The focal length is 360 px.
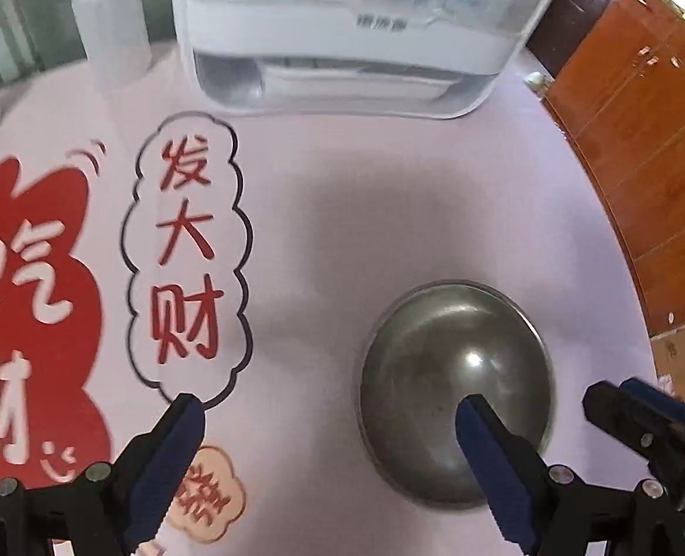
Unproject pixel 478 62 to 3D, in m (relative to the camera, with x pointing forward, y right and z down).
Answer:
(0.219, 0.102, -0.160)

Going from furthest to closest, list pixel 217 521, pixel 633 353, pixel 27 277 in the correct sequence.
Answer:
1. pixel 633 353
2. pixel 27 277
3. pixel 217 521

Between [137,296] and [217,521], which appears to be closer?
[217,521]

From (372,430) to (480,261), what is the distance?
6.26 inches

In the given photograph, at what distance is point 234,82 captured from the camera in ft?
0.76

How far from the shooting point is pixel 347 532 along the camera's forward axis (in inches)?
6.50

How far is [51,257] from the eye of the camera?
0.615ft

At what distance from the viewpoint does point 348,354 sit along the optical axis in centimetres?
20.5

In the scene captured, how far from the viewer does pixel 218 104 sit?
9.47 inches

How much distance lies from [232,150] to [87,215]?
116mm

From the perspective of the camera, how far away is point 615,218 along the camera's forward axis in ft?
4.42

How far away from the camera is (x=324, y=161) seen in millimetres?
256

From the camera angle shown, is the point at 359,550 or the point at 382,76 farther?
the point at 382,76

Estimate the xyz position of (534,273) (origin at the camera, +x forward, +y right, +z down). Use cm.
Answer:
(25.9, 15.3, -0.6)

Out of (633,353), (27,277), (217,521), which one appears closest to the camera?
(217,521)

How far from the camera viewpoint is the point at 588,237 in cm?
29.3

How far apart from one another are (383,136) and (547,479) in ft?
0.88

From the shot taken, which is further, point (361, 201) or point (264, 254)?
point (361, 201)

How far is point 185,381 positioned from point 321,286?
9.8 cm

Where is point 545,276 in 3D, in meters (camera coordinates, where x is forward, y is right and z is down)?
(0.260, 0.166, -0.004)

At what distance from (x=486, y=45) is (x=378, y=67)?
82 millimetres

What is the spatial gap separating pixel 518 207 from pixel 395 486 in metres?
0.25

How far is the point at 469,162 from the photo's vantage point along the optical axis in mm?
289
